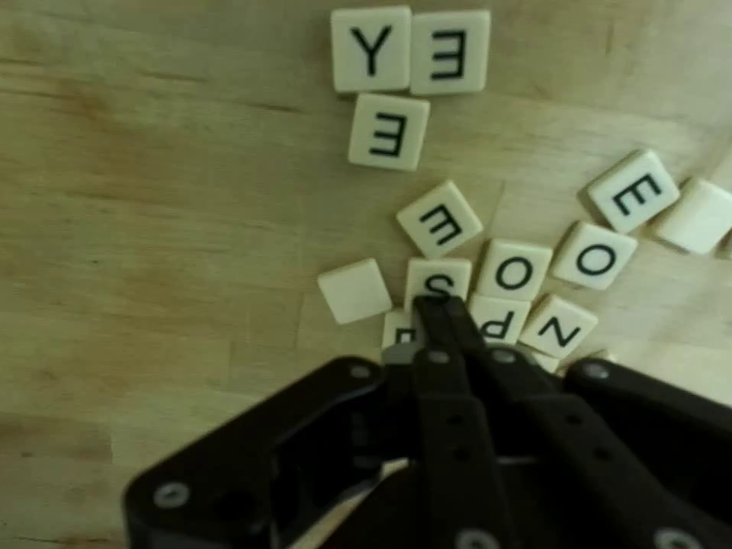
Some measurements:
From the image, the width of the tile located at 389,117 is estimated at 0.02 m.
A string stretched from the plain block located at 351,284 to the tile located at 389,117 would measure 0.05 m.
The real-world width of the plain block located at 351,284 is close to 0.02 m.
